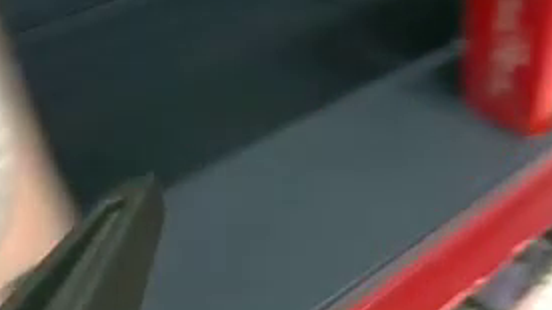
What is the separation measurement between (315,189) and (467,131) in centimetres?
11.0

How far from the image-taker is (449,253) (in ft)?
1.18

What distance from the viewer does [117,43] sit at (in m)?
0.57

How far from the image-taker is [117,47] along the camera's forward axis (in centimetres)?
57.6

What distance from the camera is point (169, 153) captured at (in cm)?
48.3

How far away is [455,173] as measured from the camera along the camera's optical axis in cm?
40.0

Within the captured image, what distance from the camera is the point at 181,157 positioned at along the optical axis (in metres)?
0.47

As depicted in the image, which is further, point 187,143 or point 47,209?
point 187,143

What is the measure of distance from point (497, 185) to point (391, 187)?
6.4 cm

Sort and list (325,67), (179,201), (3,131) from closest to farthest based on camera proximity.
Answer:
(3,131)
(179,201)
(325,67)

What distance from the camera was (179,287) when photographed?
14.46 inches

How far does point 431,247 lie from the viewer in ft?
1.17

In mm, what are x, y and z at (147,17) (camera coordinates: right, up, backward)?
(-104, 111, -581)

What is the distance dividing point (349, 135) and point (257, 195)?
8.1cm

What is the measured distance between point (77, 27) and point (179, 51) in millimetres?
91

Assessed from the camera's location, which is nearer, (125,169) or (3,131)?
(3,131)

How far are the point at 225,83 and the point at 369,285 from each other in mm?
264

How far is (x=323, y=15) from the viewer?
0.63m

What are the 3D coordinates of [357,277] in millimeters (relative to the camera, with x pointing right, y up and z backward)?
(43, -65, -345)

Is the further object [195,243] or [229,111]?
[229,111]

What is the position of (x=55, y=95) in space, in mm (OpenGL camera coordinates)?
(-172, 45, -562)

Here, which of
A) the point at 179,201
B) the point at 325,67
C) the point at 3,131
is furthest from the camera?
the point at 325,67

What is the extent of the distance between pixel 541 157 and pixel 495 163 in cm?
3.0
